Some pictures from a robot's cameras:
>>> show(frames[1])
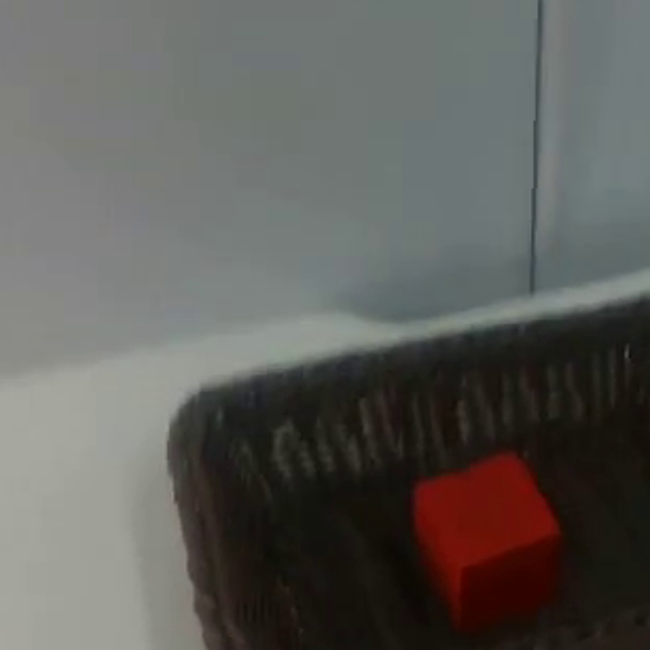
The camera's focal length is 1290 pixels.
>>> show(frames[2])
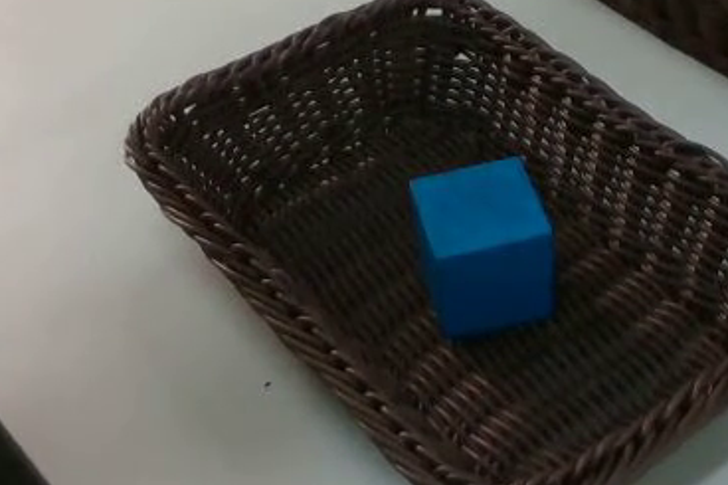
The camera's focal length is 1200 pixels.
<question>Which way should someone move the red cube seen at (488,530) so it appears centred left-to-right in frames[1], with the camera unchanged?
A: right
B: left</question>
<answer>B</answer>
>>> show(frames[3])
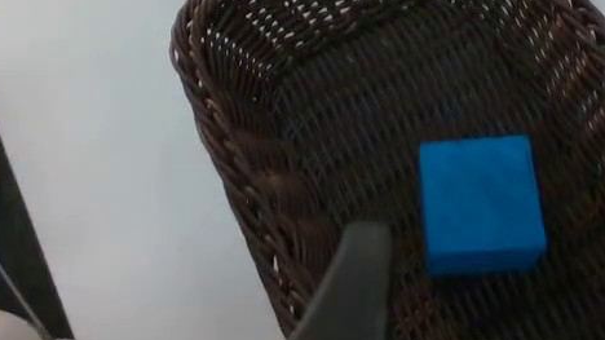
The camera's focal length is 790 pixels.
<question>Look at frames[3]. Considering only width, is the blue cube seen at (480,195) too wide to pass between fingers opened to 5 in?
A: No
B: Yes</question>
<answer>A</answer>
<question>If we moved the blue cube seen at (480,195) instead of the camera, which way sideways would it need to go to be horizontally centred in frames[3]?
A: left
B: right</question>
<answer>A</answer>
